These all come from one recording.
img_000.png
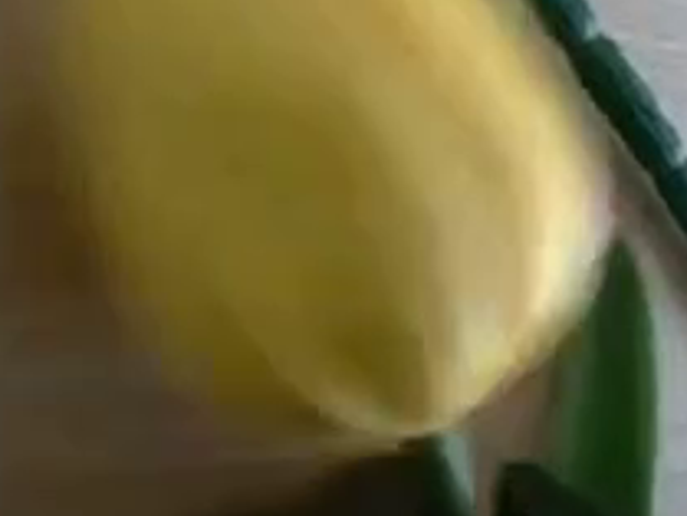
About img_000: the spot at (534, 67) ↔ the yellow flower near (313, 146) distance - 2.6 centimetres
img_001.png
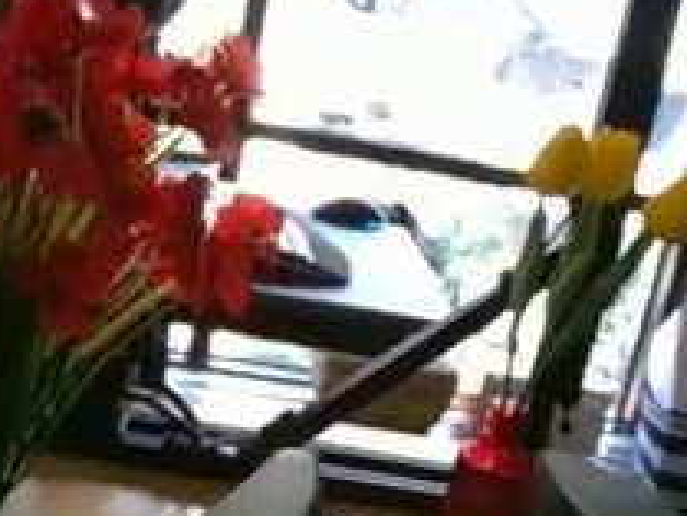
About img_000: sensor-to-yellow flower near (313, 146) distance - 7.9 centimetres
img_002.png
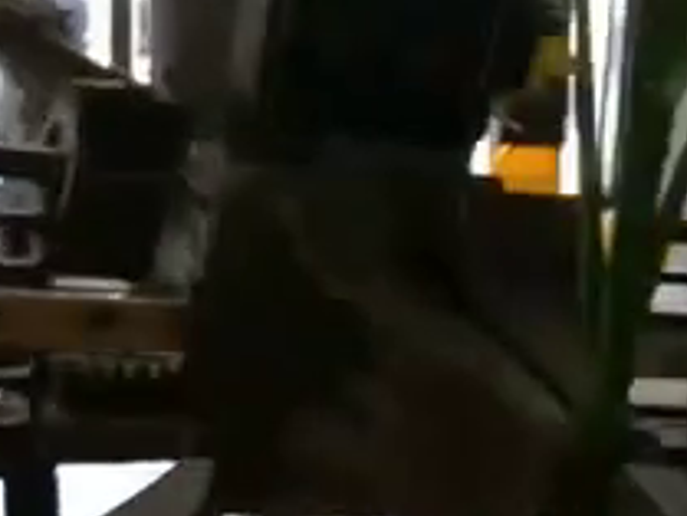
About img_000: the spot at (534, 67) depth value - 9.5 centimetres
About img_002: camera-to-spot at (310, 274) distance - 16.2 centimetres
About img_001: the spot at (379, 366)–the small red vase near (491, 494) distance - 13.6 centimetres
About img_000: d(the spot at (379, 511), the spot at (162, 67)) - 4.1 centimetres
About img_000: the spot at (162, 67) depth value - 7.5 centimetres
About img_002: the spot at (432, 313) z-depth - 16.0 centimetres
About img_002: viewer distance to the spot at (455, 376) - 14.3 centimetres
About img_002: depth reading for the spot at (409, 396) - 15.1 centimetres
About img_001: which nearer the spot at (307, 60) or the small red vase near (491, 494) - the small red vase near (491, 494)
